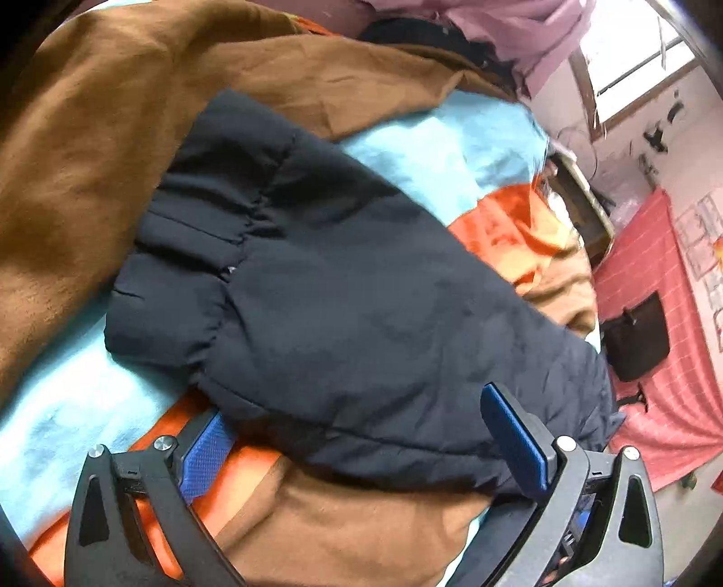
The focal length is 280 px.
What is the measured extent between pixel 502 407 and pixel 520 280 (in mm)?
262

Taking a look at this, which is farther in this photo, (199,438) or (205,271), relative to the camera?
(205,271)

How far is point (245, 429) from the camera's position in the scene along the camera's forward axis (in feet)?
0.303

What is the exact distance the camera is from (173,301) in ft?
0.267

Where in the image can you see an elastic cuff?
(180, 253)

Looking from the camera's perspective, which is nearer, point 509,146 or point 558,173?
point 509,146

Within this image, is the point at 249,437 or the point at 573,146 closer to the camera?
the point at 249,437

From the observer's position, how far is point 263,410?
8.7 cm

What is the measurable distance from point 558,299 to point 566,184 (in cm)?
57.1

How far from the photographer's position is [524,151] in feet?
1.091

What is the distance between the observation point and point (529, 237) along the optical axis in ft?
1.192

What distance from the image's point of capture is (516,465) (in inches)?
2.92

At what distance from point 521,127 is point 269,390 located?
509mm

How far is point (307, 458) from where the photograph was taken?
101 mm

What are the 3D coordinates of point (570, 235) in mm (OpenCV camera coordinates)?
(448, -147, 459)

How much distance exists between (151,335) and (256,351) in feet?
0.128

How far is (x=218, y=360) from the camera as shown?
0.085 m

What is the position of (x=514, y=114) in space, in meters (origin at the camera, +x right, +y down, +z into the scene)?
(0.255, -0.320, 0.334)
